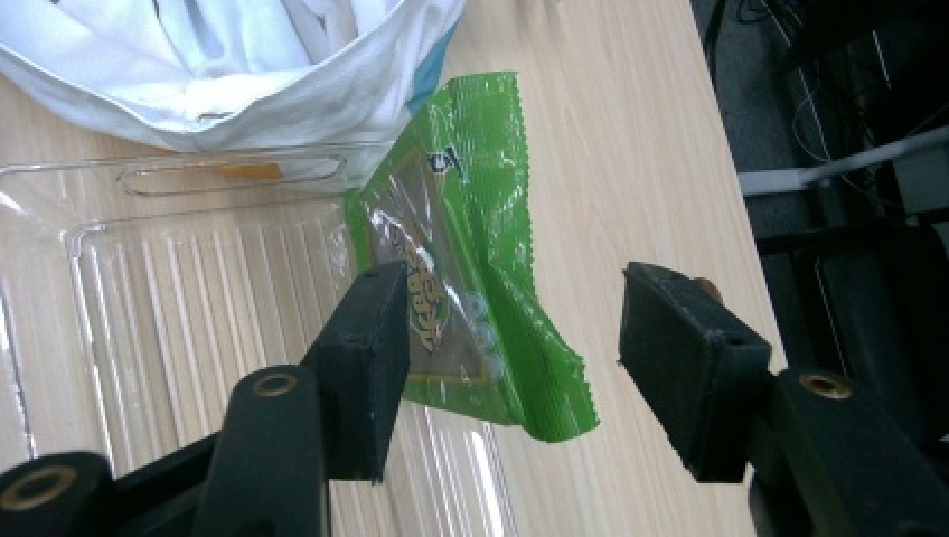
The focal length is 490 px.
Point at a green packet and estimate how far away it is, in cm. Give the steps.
Location: (437, 213)
Edge pixels: (421, 110), (495, 421)
Size in pixels = sqrt((495 - 421)^2 + (421 - 110)^2) = 320 px
Real size: about 10.4 cm
Depth = focal length * real size / size in pixels = 490 * 10.4 / 320 = 15.9 cm
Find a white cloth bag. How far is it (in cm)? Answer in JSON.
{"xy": [343, 63], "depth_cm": 17.8}
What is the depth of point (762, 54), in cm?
146.9
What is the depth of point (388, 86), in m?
0.21
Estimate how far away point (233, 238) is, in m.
0.25
